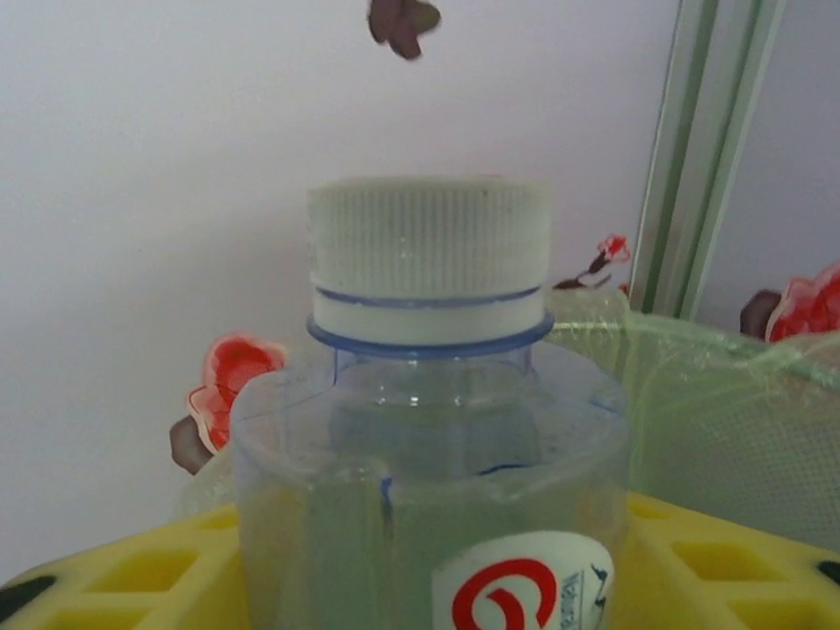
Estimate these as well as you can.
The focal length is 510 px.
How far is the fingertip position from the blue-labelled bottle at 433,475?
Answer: 3.6 cm
